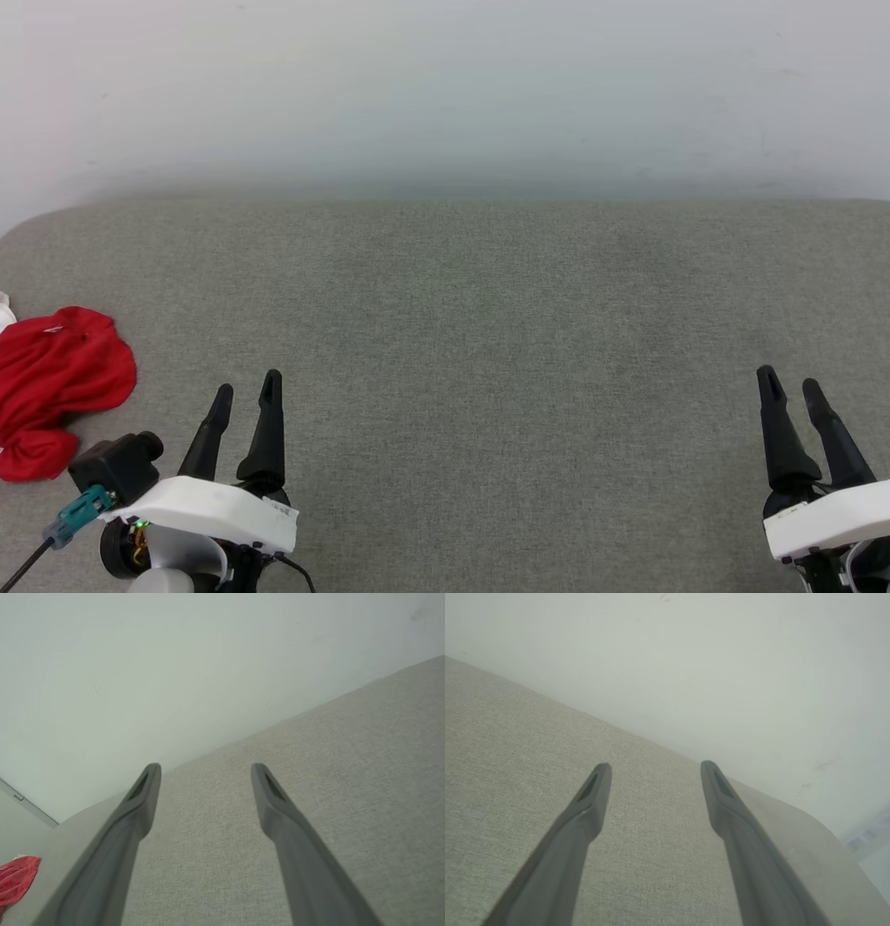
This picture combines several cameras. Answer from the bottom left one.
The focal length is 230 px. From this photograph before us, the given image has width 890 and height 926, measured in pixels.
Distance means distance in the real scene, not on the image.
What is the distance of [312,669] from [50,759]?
898 millimetres

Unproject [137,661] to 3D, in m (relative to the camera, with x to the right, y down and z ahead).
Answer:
(-0.221, -0.256, 0.568)

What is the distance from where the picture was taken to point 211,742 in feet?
2.256

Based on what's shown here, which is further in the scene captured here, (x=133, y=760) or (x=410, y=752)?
(x=133, y=760)

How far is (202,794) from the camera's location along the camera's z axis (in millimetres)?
367

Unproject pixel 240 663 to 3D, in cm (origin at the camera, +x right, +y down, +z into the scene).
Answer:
(4.3, -24.0, 56.0)

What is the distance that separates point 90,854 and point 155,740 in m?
0.662

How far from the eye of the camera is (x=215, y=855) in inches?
10.35

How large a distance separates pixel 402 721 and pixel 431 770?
3.58 inches

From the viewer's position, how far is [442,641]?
51.3cm

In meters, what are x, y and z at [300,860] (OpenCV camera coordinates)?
(0.022, 0.028, 0.065)

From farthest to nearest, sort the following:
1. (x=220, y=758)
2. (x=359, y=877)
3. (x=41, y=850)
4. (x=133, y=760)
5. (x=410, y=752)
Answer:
(x=133, y=760) → (x=41, y=850) → (x=220, y=758) → (x=410, y=752) → (x=359, y=877)

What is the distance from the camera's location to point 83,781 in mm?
812

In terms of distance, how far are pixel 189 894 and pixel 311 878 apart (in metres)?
0.221

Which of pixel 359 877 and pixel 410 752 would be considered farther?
pixel 410 752

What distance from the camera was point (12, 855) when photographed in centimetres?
77.7

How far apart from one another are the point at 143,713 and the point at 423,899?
2.143ft

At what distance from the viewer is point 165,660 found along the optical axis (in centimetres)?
56.3

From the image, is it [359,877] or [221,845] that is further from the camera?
[221,845]

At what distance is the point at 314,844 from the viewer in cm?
6.7

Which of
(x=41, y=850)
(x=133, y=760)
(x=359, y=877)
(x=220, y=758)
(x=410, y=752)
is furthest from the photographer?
(x=133, y=760)

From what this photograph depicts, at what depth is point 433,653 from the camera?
52.8 centimetres

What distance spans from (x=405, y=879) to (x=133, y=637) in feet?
2.114
